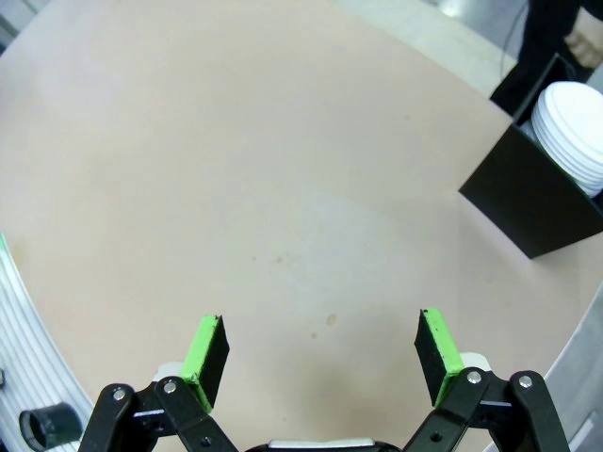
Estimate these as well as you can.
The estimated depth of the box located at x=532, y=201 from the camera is 9.5 inches.
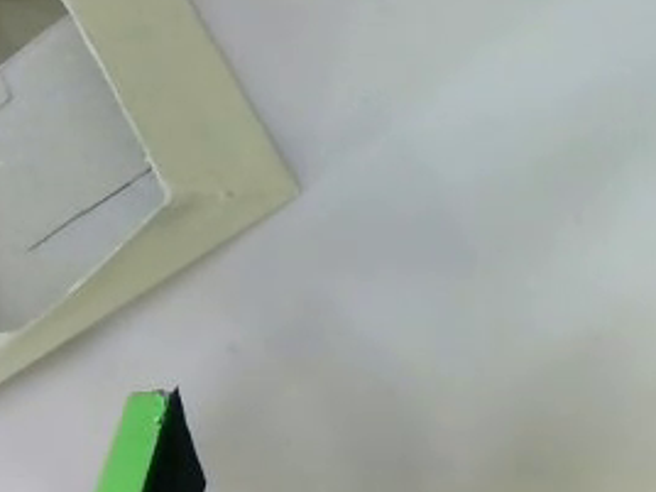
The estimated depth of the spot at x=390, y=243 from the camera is 9.5 inches.
